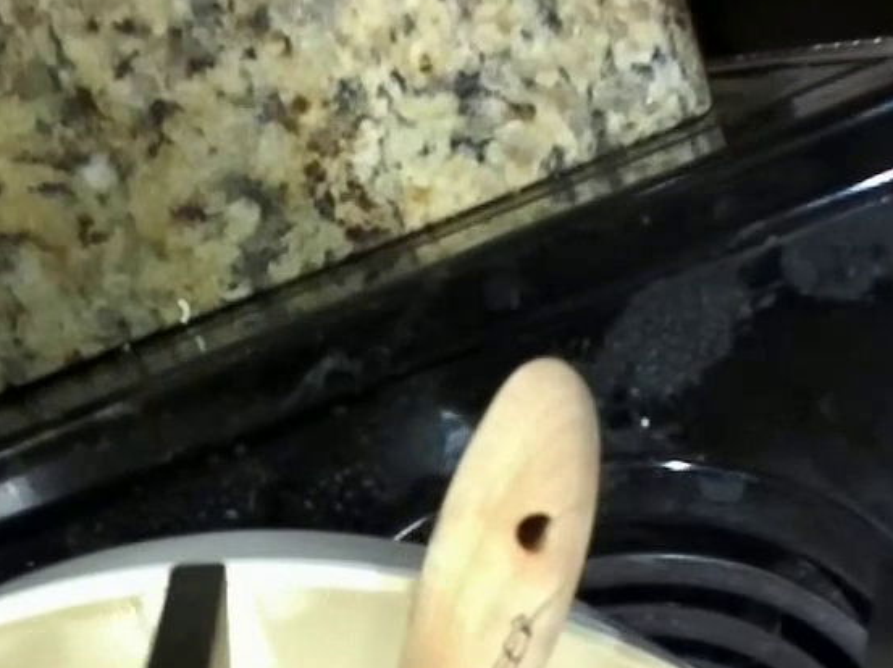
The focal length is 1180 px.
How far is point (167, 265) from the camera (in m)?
0.294
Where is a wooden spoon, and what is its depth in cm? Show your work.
Pixel: (482, 636)
Opposite edges: (418, 578), (564, 627)
Size in the image = √((564 − 418)² + (627 − 578)²) = 154 px
Real size ≈ 2.3 cm
Depth = focal length × real size / size in the image = 1180 × 2.3 / 154 = 17.6 cm
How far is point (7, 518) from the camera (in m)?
0.249
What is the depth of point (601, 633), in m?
0.196
